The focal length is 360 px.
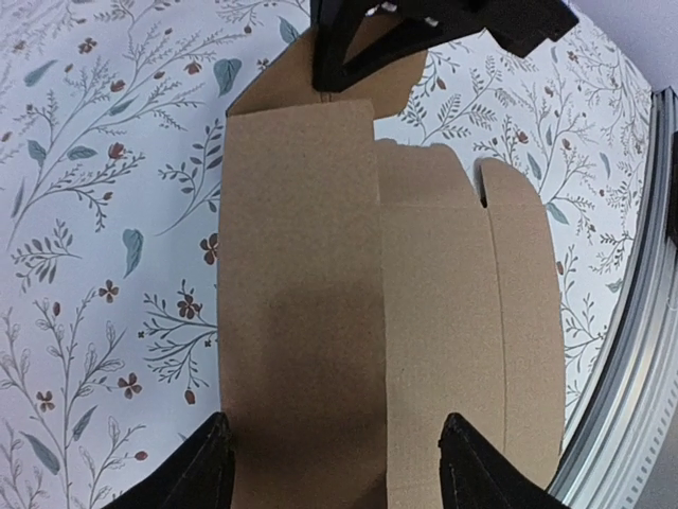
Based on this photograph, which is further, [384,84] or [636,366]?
[636,366]

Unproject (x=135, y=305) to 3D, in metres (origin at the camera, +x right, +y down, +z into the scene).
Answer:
(-0.112, 0.032, 0.179)

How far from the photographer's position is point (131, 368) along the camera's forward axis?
171 mm

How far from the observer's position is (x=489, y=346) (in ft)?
0.688

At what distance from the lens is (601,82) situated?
0.312 m

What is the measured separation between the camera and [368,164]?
0.336 ft

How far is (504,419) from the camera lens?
202 mm

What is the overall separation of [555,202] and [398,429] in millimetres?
209

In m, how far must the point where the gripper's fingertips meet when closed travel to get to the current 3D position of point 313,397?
0.013

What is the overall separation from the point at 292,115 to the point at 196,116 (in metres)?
0.132

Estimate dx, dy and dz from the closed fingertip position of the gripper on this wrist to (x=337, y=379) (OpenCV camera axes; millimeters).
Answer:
(0, -16, 3)

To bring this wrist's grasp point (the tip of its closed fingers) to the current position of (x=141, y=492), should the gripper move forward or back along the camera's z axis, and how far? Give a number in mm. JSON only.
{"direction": "back", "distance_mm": 40}

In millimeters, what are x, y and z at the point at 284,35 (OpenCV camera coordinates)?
(-38, -158, 234)

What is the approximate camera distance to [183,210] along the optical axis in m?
0.195

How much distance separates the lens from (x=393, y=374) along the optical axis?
196 millimetres

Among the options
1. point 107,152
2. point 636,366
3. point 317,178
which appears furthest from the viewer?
point 636,366

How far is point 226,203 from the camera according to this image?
4.18 inches

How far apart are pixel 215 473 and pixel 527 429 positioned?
21.7 centimetres

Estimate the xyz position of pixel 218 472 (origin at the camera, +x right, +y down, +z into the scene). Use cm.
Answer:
(-3.1, 5.9, 7.9)

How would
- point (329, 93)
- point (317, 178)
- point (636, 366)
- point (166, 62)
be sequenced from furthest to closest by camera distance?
point (636, 366)
point (166, 62)
point (329, 93)
point (317, 178)

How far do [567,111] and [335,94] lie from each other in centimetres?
26.0

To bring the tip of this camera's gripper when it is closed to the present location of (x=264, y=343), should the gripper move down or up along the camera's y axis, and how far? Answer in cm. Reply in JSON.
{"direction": "up", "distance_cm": 2.6}

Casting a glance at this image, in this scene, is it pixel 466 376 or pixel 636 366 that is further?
pixel 636 366

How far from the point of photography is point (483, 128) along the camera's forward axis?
250 millimetres

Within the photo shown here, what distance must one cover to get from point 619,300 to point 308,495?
0.995 feet

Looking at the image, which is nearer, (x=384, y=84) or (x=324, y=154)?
(x=324, y=154)

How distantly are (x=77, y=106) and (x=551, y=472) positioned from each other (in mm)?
433
